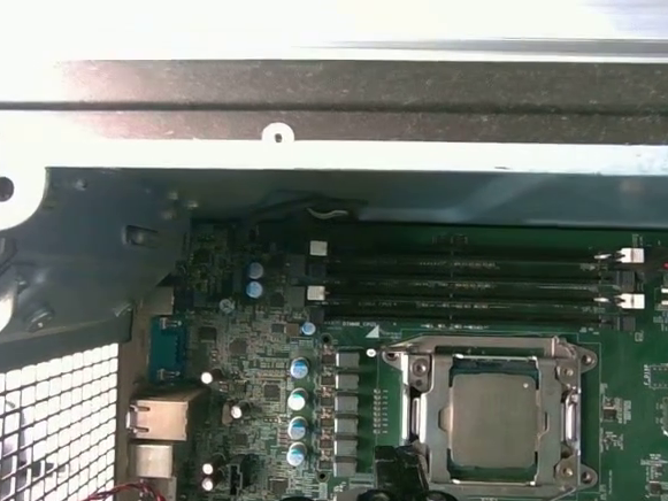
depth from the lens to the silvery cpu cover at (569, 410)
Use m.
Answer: The camera is 0.210 metres from the silvery cpu cover at (569, 410).
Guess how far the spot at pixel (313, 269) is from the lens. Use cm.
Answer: It's about 20.7 centimetres away.
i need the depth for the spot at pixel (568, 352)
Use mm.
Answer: The spot at pixel (568, 352) sits about 215 millimetres away.
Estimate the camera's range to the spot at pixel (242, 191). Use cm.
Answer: 17.2 centimetres.
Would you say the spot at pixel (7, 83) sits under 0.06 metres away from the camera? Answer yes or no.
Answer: no
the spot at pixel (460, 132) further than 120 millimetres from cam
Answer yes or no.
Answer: no
